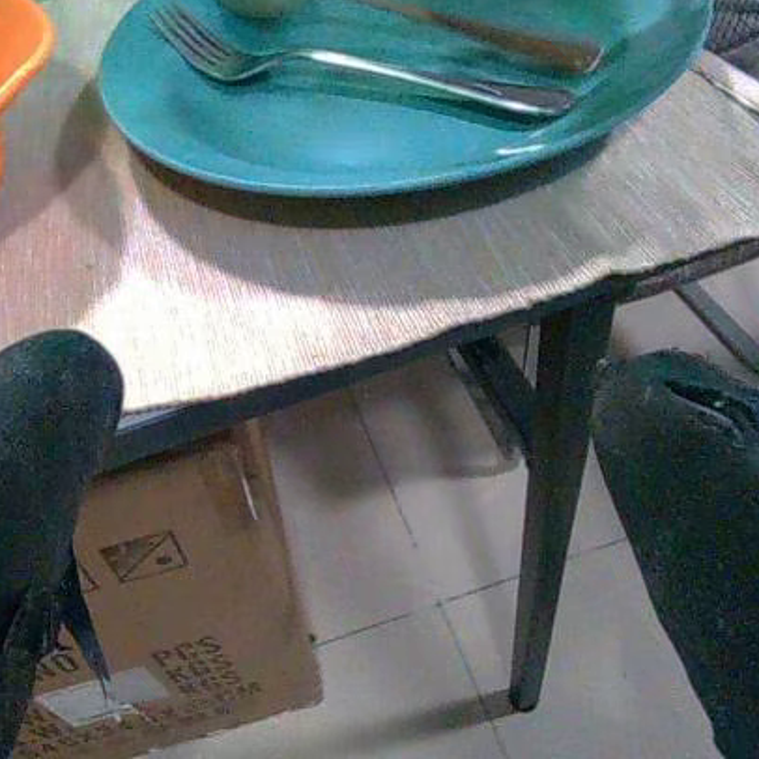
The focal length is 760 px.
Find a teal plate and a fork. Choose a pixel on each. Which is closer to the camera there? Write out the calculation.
Teal plate: pixel (305, 128), depth: about 29.0 cm
Fork: pixel (214, 57), depth: about 31.9 cm
Comparison: 29.0 < 31.9
Closer: teal plate
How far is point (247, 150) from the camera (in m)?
0.28
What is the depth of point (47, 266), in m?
0.27
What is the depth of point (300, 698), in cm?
77.5
